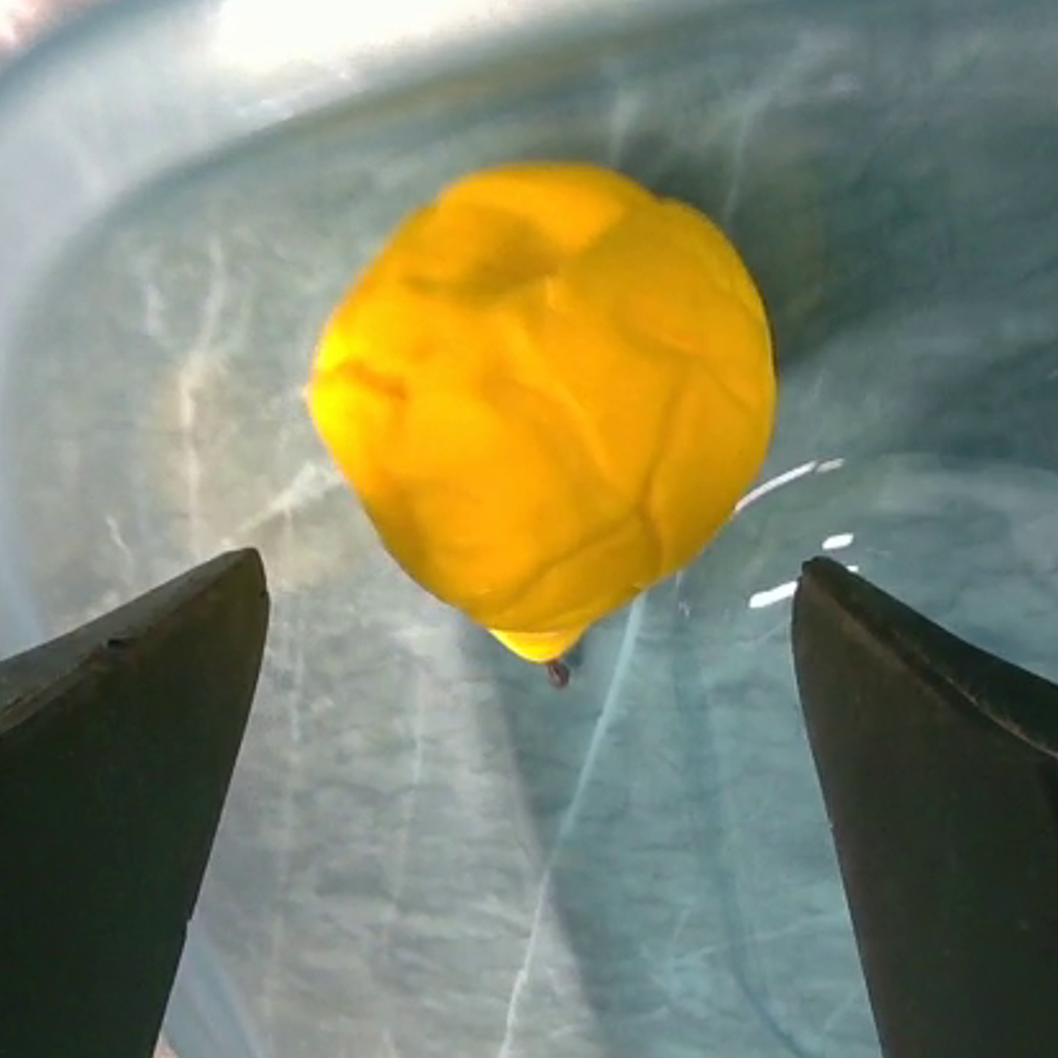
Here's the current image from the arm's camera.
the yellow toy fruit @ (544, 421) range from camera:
12.0 centimetres
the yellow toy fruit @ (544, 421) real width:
6.2 centimetres
